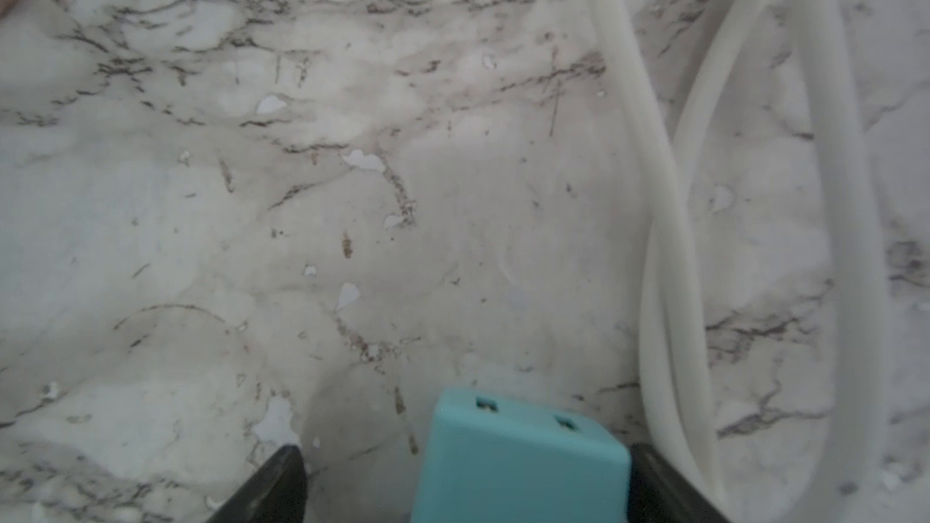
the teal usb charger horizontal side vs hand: right
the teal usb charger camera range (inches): 3
